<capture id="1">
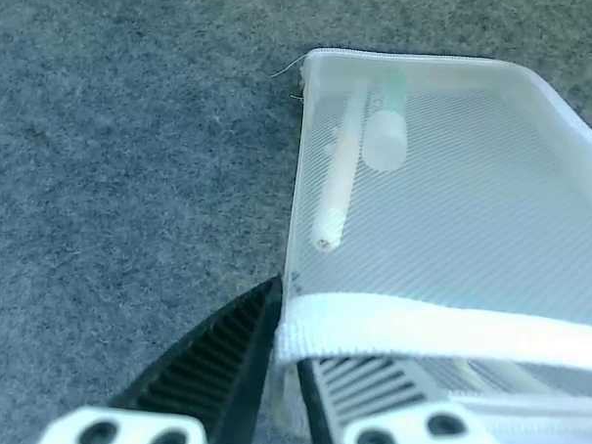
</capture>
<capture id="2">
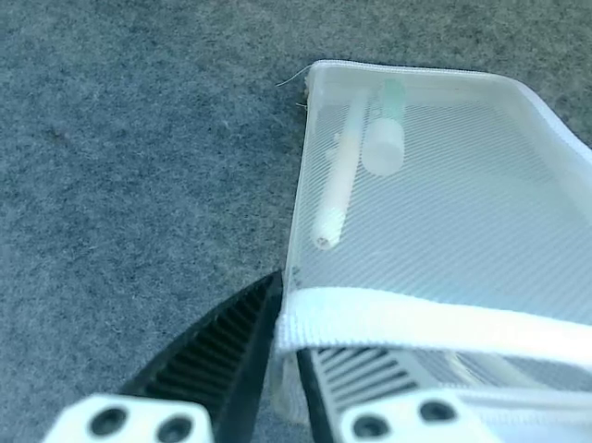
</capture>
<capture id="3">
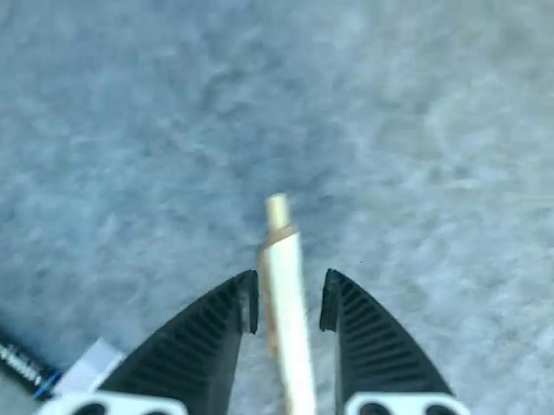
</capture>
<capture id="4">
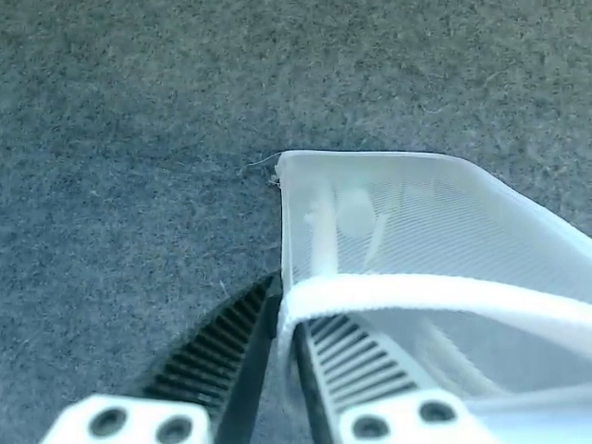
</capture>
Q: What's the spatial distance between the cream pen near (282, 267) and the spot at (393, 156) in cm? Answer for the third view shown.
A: 5.4
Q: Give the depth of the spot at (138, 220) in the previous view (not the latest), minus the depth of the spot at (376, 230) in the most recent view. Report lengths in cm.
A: -9.8
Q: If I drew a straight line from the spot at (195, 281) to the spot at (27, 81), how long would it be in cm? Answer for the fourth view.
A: 17.7
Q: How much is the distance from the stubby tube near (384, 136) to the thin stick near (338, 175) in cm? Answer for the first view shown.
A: 4.1
